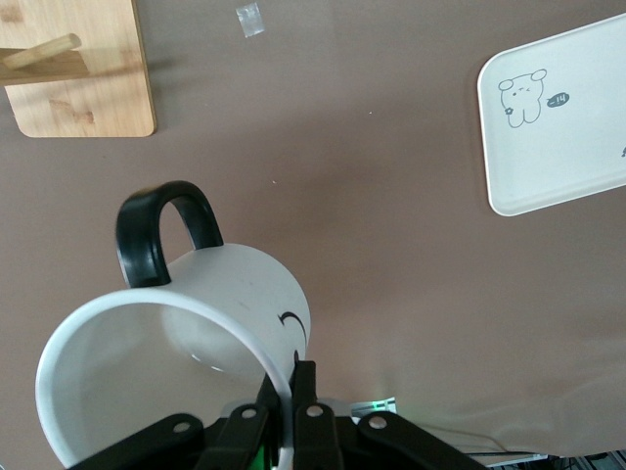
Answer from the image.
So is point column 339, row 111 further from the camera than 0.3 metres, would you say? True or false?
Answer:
true
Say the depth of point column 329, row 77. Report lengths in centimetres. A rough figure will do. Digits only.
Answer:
45
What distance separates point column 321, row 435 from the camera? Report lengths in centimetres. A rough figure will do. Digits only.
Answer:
10
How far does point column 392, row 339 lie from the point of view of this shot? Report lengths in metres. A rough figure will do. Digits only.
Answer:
0.63
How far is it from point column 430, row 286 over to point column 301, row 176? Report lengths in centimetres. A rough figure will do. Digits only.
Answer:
27
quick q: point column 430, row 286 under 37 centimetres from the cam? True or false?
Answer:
false
